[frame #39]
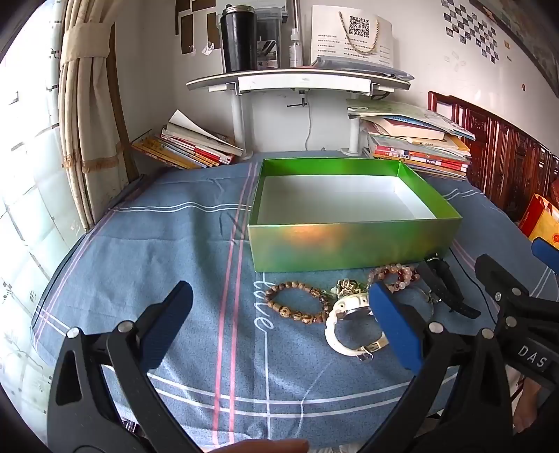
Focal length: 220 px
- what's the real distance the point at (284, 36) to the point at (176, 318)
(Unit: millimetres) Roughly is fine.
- It's about 578 millimetres.
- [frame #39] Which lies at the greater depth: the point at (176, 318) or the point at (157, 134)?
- The point at (157, 134) is deeper.
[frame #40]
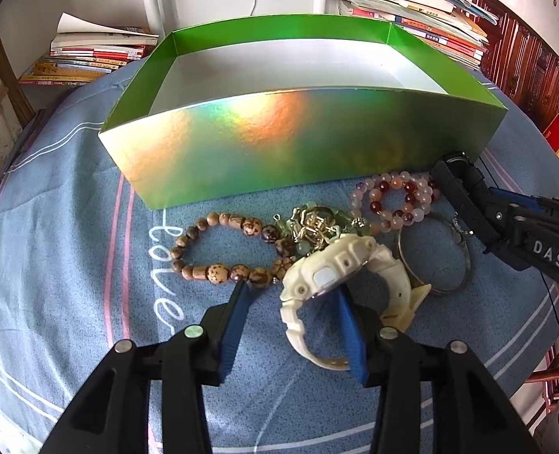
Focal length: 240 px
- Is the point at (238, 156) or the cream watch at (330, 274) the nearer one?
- It's the cream watch at (330, 274).
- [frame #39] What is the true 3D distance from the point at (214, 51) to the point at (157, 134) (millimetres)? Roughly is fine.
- Somewhere around 307 millimetres.
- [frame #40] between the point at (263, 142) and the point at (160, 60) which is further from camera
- The point at (160, 60), it's more distant.
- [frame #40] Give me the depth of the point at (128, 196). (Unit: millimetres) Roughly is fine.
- Roughly 164 millimetres.
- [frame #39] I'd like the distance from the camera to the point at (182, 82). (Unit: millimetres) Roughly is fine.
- Around 526 millimetres.
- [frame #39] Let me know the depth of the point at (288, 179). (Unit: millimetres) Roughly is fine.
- Looks like 397 millimetres.
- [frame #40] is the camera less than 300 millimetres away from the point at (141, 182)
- yes
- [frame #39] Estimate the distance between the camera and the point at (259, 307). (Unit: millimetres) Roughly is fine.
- Roughly 218 millimetres from the viewpoint.
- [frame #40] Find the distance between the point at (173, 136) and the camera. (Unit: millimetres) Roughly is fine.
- The point at (173, 136) sits about 106 millimetres away.
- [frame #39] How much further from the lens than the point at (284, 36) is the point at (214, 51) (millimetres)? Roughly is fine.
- About 102 millimetres further away.
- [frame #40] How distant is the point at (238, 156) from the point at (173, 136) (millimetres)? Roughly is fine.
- About 37 millimetres.
